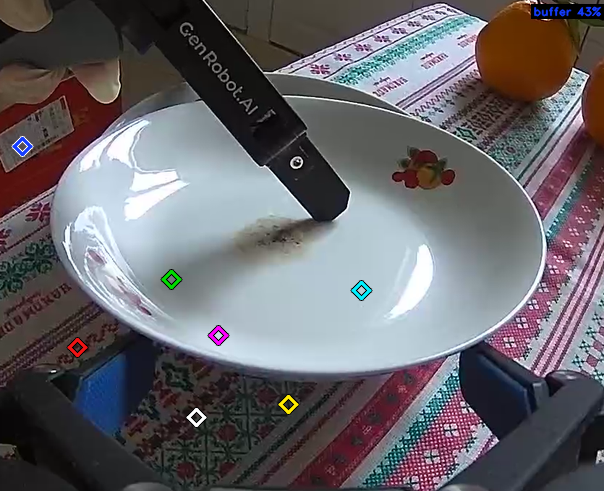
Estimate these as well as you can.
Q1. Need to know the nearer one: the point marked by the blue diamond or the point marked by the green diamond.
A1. The closer one is the point marked by the green diamond.

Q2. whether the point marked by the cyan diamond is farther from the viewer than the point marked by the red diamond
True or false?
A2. False

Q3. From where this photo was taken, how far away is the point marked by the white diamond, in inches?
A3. About 7.7 inches.

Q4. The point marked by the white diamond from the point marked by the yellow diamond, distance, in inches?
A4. It's about 1.4 inches.

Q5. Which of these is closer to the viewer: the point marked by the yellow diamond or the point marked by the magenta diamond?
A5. The point marked by the magenta diamond is closer.

